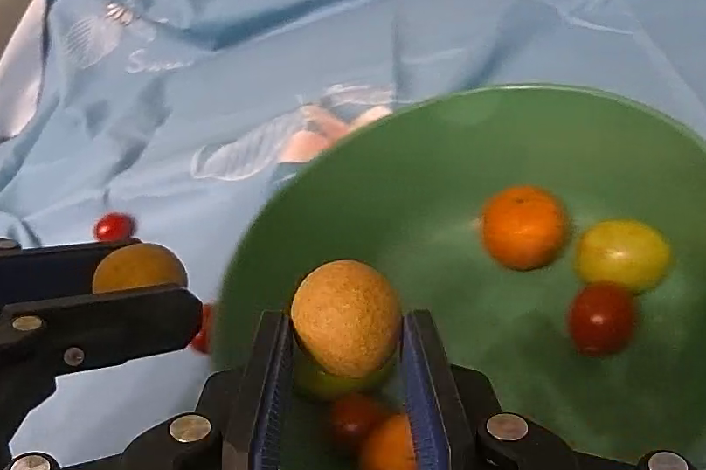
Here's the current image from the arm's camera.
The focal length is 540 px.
Operator: Which side of the yellow-green fruit seen at x=347, y=315 is the midpoint between the red tomato seen at x=604, y=307 and the yellow-green fruit seen at x=347, y=315, left or right?
Robot: right
Operator: A tight bounding box around the yellow-green fruit seen at x=347, y=315 must grow to also include the red tomato seen at x=604, y=307. Which side edge has to be pushed outward, the right or left one?
Robot: right
Operator: Is it correct to say that the red tomato seen at x=604, y=307 sits farther from the camera than the yellow-green fruit seen at x=347, y=315?
Robot: yes
Operator: Would a student be correct in claiming the camera is closer to the red tomato seen at x=604, y=307 than to the yellow-green fruit seen at x=347, y=315?
Robot: no
